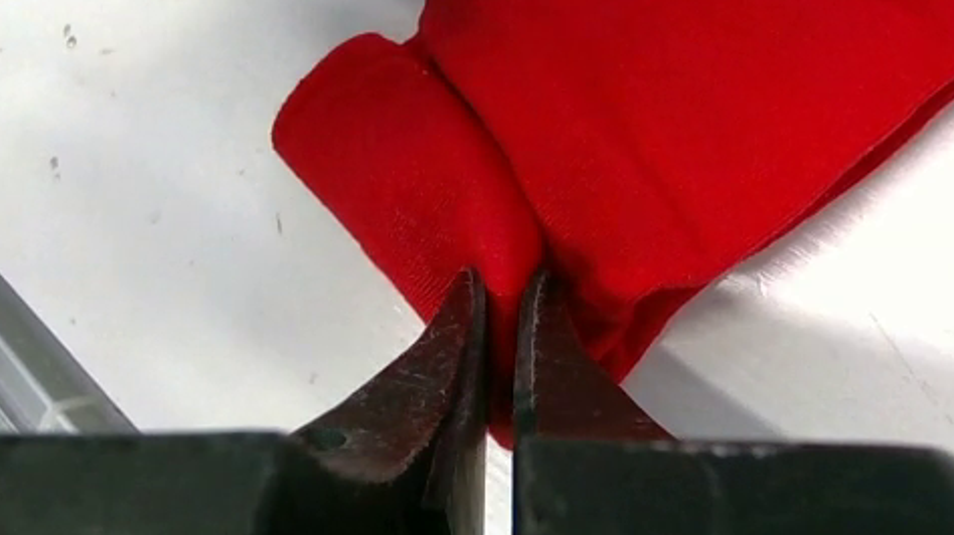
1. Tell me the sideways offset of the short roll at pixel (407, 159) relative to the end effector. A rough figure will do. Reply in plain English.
Just about 2 cm to the left.
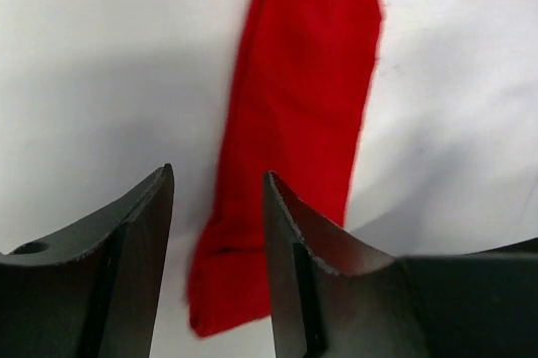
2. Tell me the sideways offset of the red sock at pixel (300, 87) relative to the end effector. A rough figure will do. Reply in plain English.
Just about 4 cm to the right.
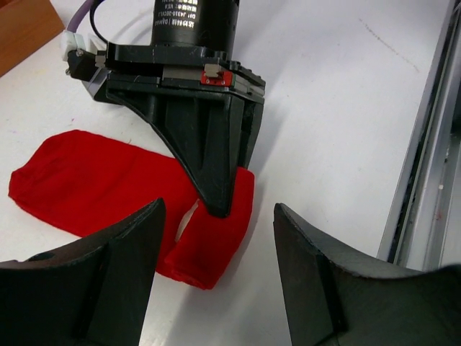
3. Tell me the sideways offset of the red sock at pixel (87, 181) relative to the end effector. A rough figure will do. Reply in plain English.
Just about 11 cm to the left.
